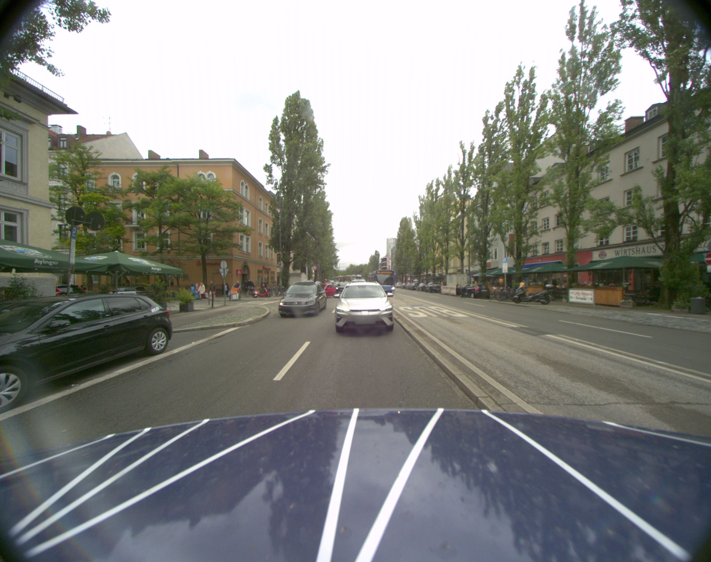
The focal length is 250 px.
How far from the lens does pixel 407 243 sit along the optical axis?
7788cm

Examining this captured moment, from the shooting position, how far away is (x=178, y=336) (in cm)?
810

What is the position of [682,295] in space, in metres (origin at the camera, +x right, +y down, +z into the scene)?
(16.62, 0.59, 12.73)

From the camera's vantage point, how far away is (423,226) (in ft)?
180

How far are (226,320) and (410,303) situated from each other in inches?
433

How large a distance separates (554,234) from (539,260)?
360 cm

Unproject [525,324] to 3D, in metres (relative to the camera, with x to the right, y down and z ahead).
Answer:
(6.46, 1.55, 9.54)

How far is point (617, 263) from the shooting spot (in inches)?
613

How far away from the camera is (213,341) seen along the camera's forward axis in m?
7.46

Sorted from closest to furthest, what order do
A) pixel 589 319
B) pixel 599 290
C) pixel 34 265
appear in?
pixel 34 265 < pixel 589 319 < pixel 599 290

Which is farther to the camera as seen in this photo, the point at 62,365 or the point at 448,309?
the point at 448,309

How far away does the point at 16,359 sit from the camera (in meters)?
3.28

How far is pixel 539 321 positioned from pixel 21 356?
14.1 metres

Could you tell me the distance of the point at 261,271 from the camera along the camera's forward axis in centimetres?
4159

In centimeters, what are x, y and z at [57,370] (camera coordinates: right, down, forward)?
(-447, 128, 372)

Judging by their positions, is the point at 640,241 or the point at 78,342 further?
the point at 640,241

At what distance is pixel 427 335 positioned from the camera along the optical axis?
23.4ft

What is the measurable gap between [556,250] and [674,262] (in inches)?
673

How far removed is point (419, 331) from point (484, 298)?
65.8 feet

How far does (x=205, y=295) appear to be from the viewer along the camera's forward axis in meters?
28.9

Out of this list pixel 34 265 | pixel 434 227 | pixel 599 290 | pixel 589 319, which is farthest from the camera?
pixel 434 227

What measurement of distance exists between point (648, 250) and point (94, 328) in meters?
31.3

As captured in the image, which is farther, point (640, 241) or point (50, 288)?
point (640, 241)
